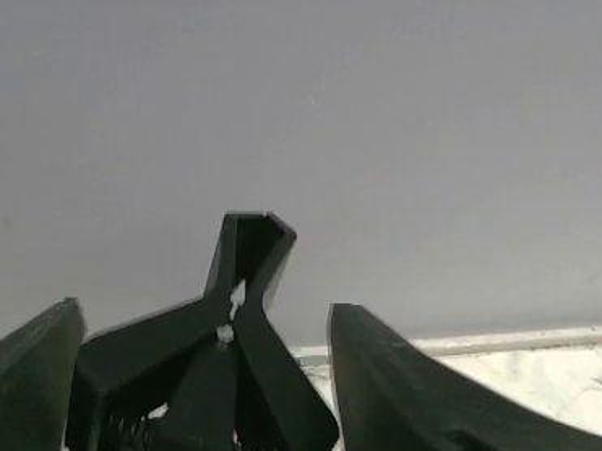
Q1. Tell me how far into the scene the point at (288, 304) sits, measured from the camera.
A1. It's 13.6 inches away.

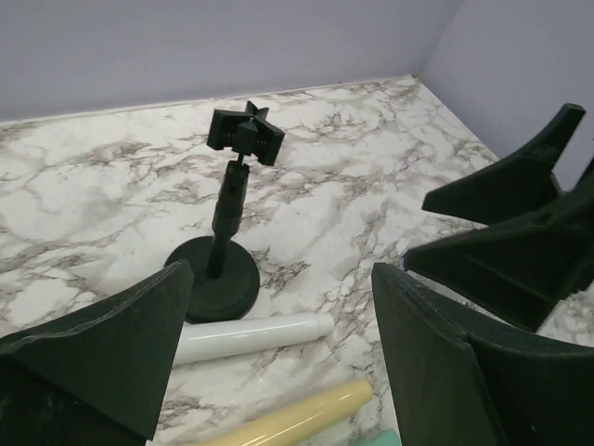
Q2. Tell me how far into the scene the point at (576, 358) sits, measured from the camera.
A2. It's 1.7 inches away.

